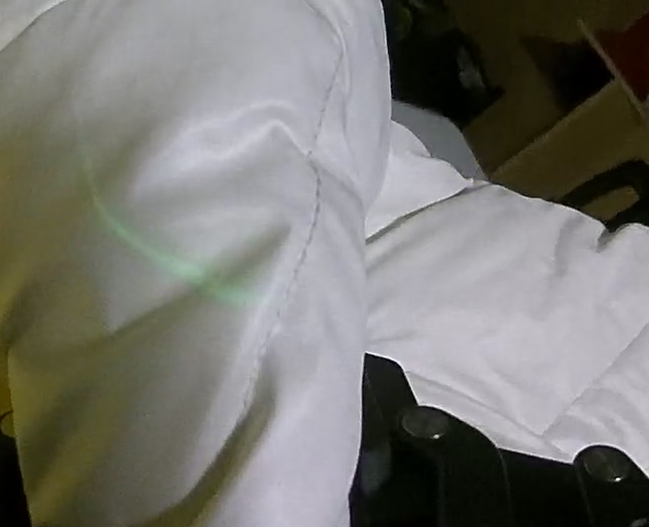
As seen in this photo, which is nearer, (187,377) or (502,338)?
(187,377)

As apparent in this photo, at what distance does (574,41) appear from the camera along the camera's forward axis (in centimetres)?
188.1

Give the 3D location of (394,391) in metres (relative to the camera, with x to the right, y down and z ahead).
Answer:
(0.011, 0.020, 0.093)

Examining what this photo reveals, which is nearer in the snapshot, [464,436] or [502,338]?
[464,436]

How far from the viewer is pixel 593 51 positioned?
178.1 cm

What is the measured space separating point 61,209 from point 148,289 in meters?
0.018

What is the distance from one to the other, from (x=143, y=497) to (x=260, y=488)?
14mm

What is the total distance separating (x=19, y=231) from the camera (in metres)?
0.081

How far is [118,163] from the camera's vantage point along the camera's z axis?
0.261ft

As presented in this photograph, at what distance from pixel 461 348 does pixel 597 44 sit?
1801 millimetres

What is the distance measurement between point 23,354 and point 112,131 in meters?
0.035

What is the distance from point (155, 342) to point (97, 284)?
0.039ft

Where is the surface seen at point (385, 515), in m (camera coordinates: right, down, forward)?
(0.009, 0.033, 0.076)

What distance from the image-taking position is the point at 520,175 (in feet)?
5.904

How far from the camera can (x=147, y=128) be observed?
0.081 m

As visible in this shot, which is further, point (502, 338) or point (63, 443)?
point (502, 338)

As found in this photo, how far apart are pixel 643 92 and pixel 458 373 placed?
73.60 inches

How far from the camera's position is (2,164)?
0.272 ft

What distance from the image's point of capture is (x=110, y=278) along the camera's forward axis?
0.076 metres

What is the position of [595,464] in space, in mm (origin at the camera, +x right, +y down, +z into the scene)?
(40, 30, 80)

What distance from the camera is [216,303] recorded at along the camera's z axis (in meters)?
0.074
